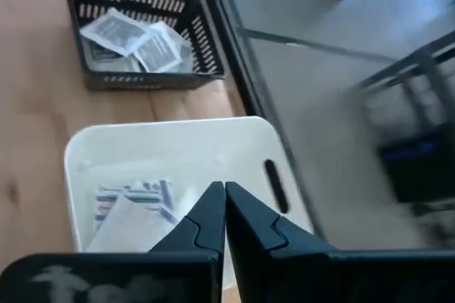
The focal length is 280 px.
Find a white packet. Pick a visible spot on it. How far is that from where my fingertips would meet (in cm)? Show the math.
Where the fingertips would meet: at (231, 197), depth ≈ 10.9 cm
White packet: at (116, 32), depth ≈ 26.5 cm
Ahead = object depth - fingertip depth = 26.5 - 10.9 = 15.6 cm
Right of the fingertips ≈ -9.6 cm
Down from the fingertips ≈ -13.3 cm
Total distance = √(ahead² + right² + down²) = √(15.6² + (-9.6)² + (-13.3)²) = 22.6 cm
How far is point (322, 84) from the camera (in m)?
2.31
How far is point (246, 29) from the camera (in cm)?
199.9
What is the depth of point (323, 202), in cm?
181.0
